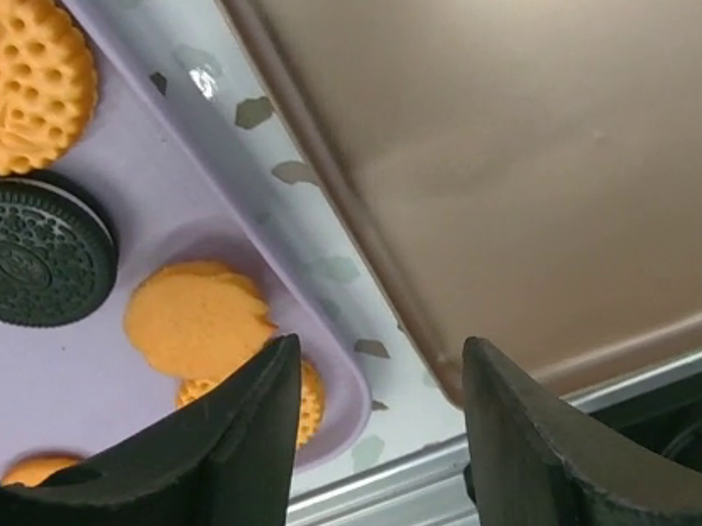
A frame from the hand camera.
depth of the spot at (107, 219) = 18 centimetres.
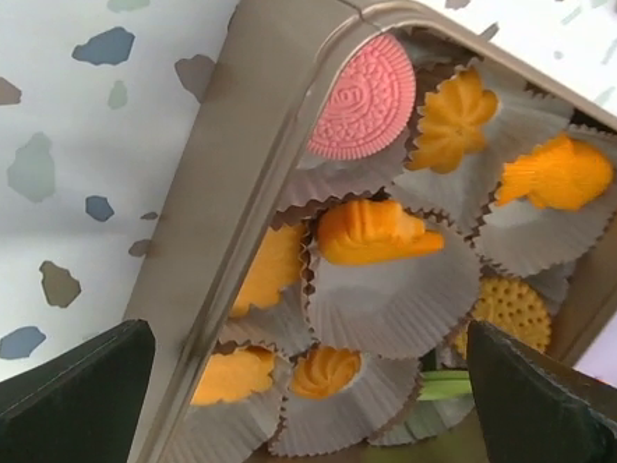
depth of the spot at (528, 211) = 25 centimetres.
